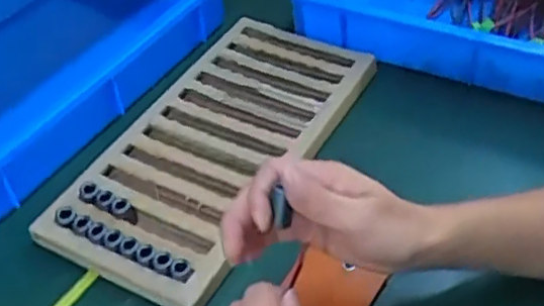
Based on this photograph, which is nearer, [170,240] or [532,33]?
[170,240]

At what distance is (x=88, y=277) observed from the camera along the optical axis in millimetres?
559

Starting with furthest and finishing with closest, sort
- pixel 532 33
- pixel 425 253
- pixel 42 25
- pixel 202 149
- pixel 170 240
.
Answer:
1. pixel 42 25
2. pixel 532 33
3. pixel 202 149
4. pixel 170 240
5. pixel 425 253

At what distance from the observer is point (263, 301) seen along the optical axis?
0.394m

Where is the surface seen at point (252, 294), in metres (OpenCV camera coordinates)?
(-0.012, 0.088, 0.404)

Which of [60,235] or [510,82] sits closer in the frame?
[60,235]

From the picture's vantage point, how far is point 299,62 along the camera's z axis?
2.381ft

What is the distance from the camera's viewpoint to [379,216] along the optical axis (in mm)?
421

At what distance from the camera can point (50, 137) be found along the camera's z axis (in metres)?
0.609

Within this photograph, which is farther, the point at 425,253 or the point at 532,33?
the point at 532,33

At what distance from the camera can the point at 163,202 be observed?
587mm

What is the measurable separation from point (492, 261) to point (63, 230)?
35.3cm

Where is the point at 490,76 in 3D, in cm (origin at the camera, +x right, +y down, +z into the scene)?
(22.6, -7.9, 67.1)

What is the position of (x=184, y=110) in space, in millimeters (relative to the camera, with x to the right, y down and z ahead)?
(-89, -43, 665)

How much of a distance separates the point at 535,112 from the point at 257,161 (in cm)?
28.8

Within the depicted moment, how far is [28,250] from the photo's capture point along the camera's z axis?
57.1 centimetres

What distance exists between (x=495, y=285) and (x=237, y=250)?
0.791ft

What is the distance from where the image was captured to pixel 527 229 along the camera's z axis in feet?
1.537

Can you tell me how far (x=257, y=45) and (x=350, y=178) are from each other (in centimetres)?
34.1

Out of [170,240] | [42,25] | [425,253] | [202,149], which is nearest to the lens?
[425,253]

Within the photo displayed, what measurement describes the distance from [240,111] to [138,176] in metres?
0.129

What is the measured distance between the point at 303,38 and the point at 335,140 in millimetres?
148

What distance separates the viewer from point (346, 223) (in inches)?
16.27
